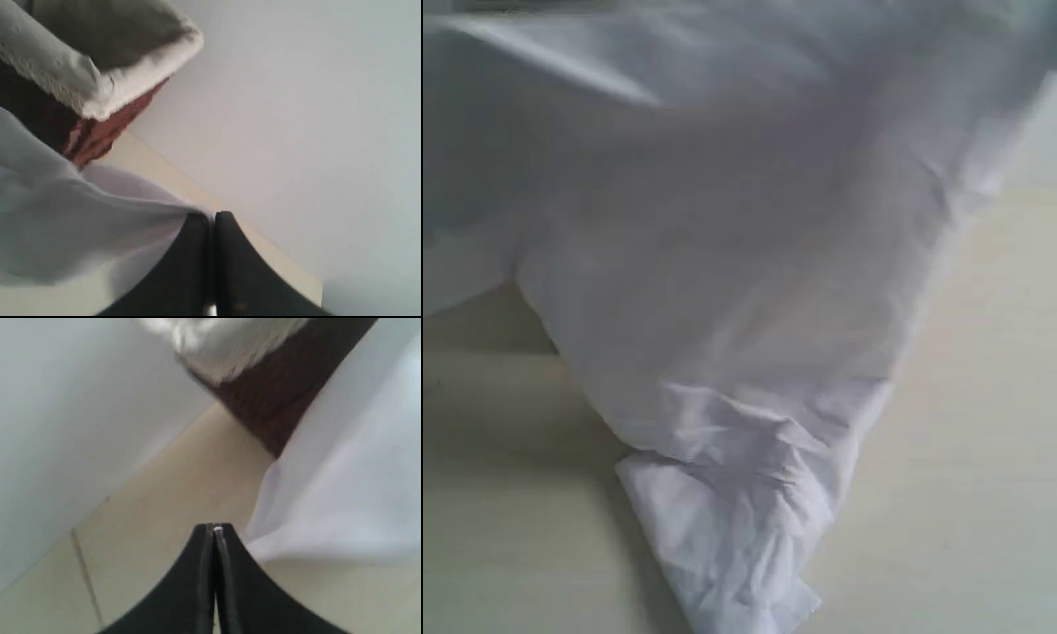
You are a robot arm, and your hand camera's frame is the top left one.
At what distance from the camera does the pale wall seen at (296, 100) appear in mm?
563 millimeters.
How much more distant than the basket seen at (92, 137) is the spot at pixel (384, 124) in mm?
145 millimeters.
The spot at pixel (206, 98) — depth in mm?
633 millimeters.
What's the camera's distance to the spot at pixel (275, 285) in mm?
72 millimeters.
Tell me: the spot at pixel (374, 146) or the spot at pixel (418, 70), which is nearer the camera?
The spot at pixel (418, 70).
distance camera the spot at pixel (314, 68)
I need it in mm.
522 millimeters.
